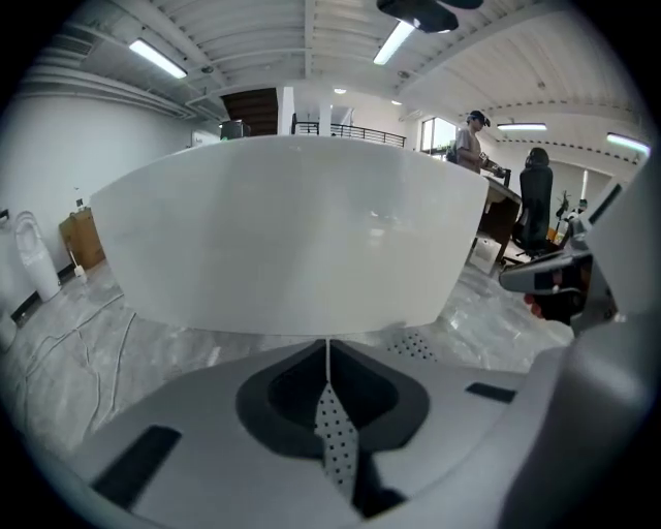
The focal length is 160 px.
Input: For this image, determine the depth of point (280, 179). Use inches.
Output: 11.3 inches
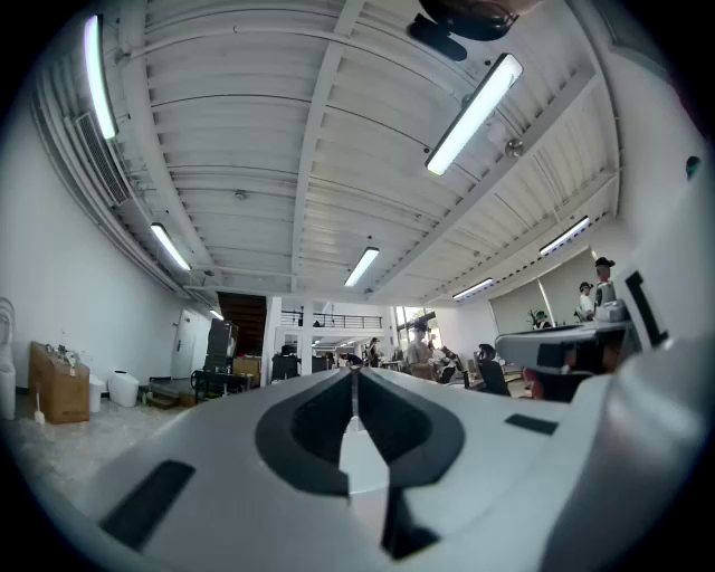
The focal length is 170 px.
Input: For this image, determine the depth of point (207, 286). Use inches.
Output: 120.5 inches
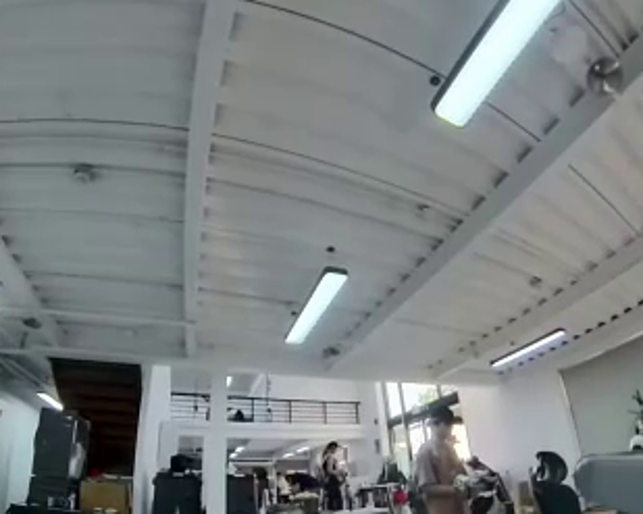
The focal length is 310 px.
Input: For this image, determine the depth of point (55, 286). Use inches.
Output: 98.3 inches
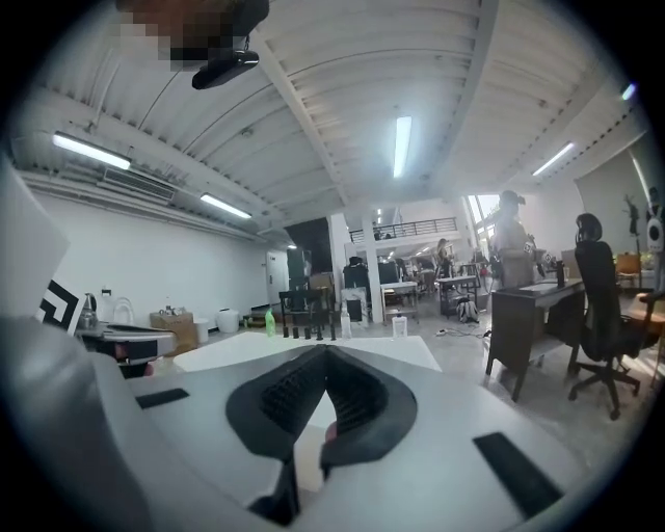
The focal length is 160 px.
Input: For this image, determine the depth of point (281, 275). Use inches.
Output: 234.8 inches
